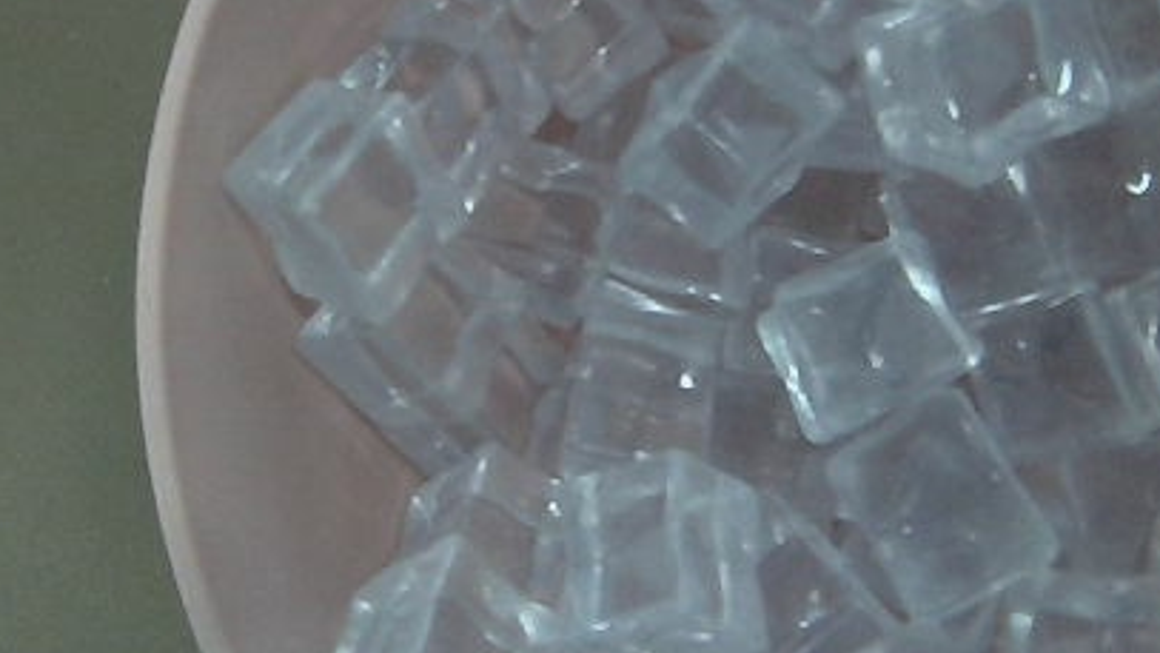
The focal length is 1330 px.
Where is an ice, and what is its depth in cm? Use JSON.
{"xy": [856, 337], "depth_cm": 18.3}
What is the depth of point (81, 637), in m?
0.28
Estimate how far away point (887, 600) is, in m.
0.18
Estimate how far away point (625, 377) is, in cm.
19.3
